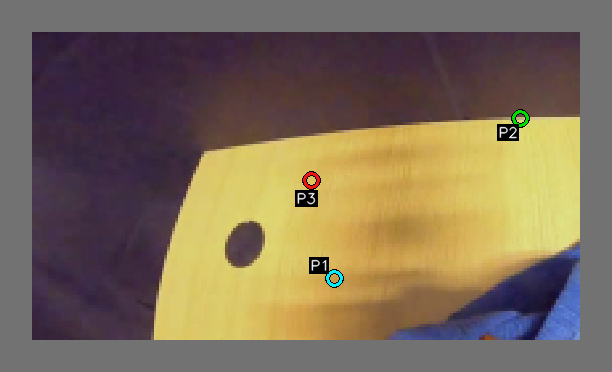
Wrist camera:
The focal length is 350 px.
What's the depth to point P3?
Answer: 34.8 centimetres
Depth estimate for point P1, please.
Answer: 28.3 centimetres
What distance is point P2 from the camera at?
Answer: 26.8 centimetres
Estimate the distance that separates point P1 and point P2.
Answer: 24.2 centimetres
